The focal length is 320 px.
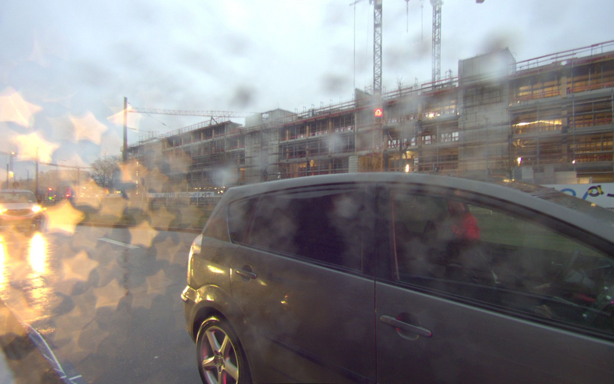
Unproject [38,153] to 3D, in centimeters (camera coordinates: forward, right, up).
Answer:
(5429, -4483, 623)

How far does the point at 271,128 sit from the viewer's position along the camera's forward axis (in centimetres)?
6508

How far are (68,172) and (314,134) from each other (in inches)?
1491

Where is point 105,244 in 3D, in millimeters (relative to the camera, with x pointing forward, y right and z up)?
(9550, -5894, -1564)

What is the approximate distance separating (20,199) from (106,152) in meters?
15.0

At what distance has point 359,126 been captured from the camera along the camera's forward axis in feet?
174

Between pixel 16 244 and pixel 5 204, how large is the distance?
73.8 inches

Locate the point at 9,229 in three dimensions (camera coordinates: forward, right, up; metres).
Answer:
(14.57, -13.39, -1.70)

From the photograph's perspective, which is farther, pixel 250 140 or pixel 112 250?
pixel 250 140

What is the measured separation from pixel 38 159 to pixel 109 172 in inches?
1394

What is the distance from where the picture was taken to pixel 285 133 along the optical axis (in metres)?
67.6

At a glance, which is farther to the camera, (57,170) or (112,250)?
(57,170)

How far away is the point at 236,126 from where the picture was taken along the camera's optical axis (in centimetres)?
7997

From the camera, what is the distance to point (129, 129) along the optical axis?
2747 centimetres

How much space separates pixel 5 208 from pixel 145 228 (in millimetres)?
6941

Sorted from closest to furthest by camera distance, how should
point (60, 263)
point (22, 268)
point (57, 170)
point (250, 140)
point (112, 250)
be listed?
1. point (22, 268)
2. point (60, 263)
3. point (112, 250)
4. point (57, 170)
5. point (250, 140)

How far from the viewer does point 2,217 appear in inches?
566

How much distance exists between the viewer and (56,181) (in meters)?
43.8

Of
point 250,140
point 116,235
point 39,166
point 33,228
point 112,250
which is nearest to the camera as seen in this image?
point 112,250

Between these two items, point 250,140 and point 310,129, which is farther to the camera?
point 250,140

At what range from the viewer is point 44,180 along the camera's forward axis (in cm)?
5053

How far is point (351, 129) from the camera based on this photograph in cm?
5409

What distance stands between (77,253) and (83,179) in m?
35.5
